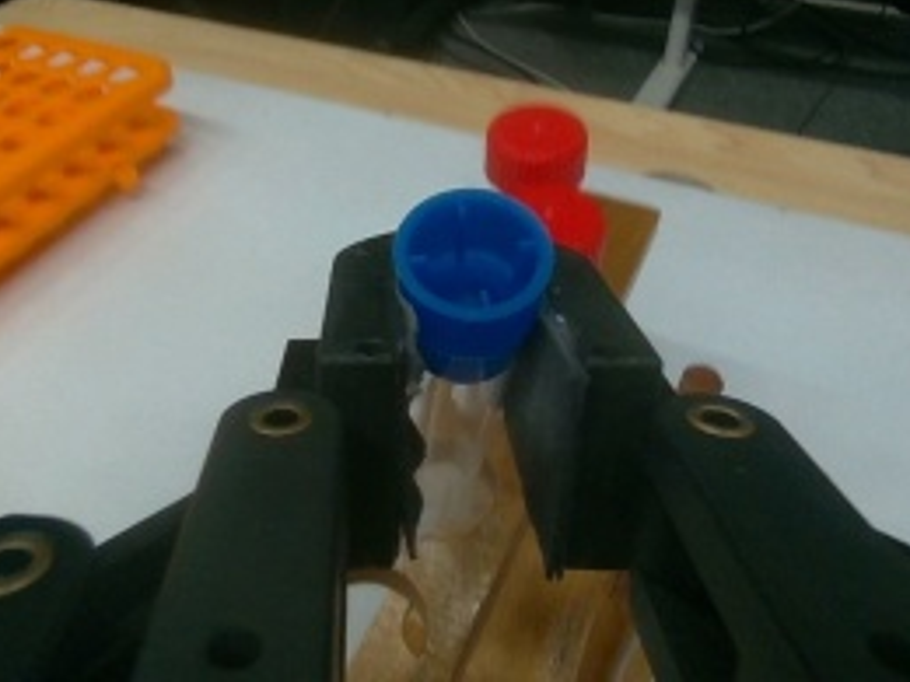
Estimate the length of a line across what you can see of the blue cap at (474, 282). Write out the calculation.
Actual size ≈ 1.8 cm
Edges: (407, 303), (554, 259)
Apparent size = √((554 - 407)² + (303 - 259)²) = 153 px
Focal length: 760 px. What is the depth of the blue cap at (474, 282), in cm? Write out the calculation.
Depth = focal length × actual size / apparent size = 760 × 1.8 / 153 = 8.9 cm
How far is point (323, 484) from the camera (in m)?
0.061
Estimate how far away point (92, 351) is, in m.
0.296
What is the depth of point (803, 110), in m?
1.528
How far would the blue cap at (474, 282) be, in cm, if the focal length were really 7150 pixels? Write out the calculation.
Depth = focal length × actual size / apparent size = 7150 × 1.8 / 153 = 84.1 cm
